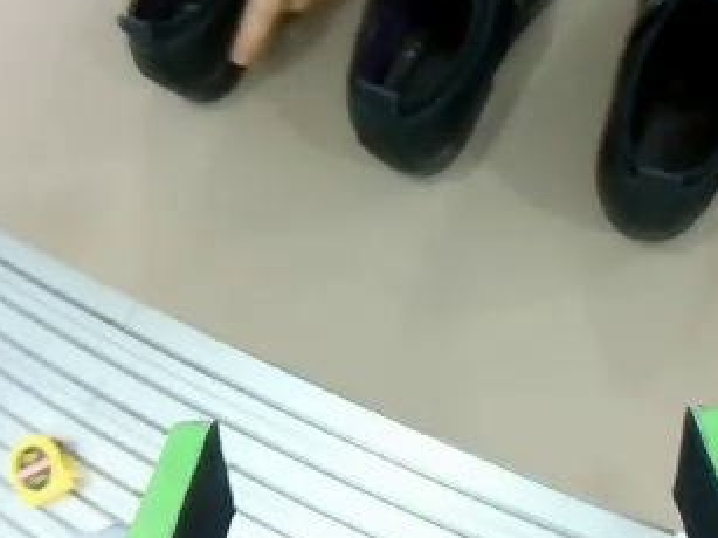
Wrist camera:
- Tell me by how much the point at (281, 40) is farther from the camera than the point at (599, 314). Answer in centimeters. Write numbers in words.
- eight centimetres
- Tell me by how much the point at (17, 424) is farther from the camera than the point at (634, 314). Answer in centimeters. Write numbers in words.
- twenty-five centimetres
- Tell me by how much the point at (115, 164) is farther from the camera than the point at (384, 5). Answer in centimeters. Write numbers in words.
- twelve centimetres
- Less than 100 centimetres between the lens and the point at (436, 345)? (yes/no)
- yes
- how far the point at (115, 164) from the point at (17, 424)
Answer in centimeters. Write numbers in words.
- thirty centimetres
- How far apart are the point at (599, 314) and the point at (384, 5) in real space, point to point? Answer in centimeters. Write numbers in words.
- twenty-two centimetres
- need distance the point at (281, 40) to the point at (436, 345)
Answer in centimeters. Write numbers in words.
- twenty-three centimetres
